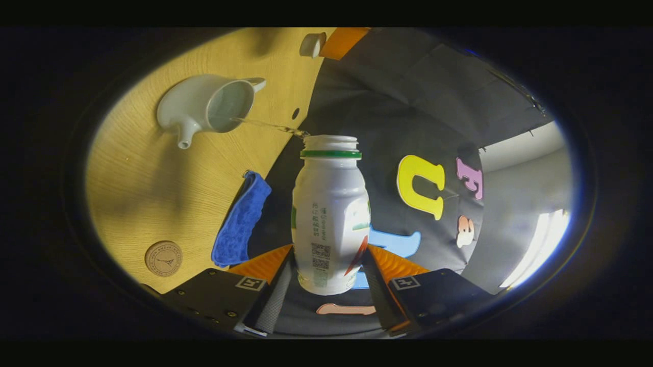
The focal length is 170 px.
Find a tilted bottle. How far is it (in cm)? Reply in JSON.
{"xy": [330, 213], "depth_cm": 9.7}
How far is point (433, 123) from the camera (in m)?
0.700
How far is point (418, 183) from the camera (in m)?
0.604
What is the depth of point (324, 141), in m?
0.095
